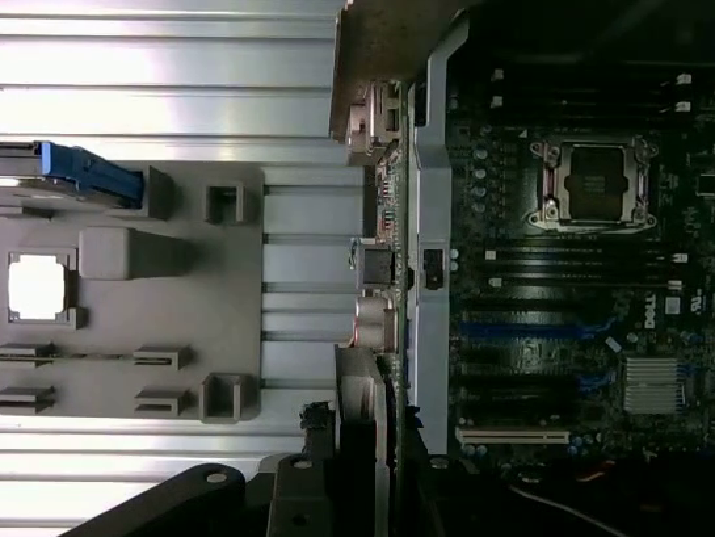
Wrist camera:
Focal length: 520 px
From the lens, the spot at (x=594, y=410) is about 16 in away.
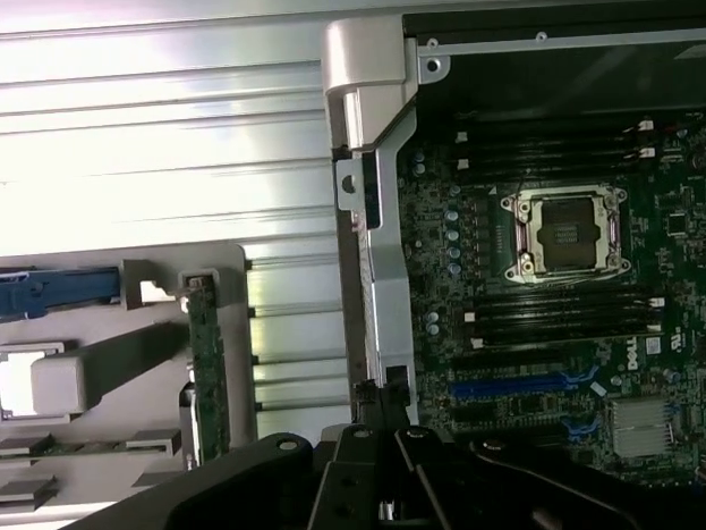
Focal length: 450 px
From the lens, the spot at (x=459, y=174) is about 14 in away.
